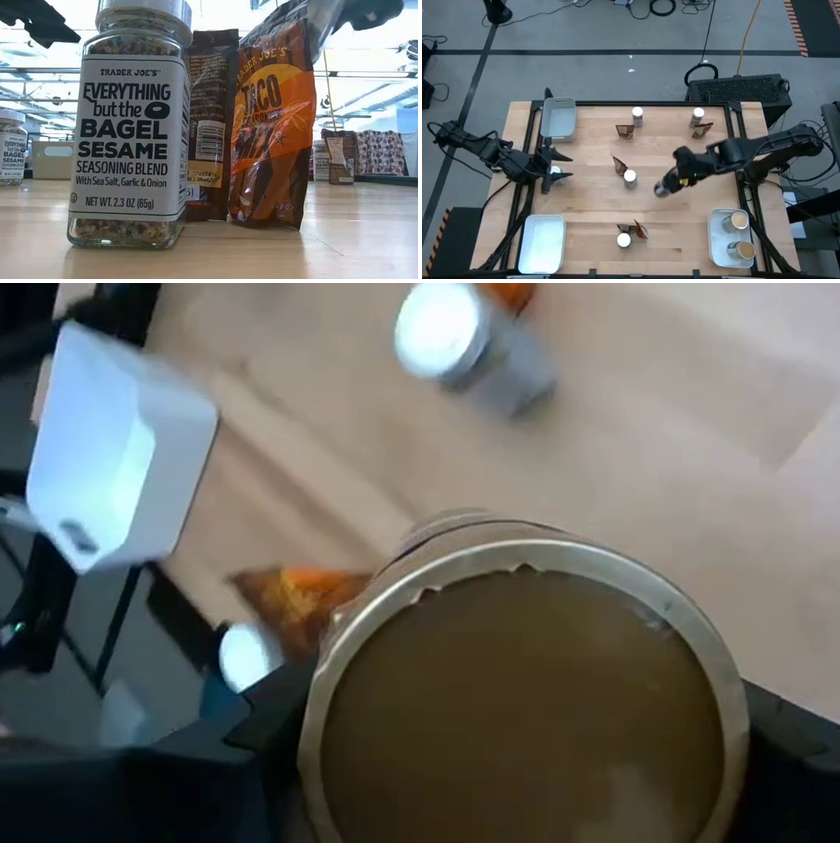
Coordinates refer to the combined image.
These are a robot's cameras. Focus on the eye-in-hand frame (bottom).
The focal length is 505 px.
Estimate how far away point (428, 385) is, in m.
0.360
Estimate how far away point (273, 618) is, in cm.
29.2
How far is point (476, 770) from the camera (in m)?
0.072
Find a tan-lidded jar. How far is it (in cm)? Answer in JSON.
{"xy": [518, 711], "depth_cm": 7.2}
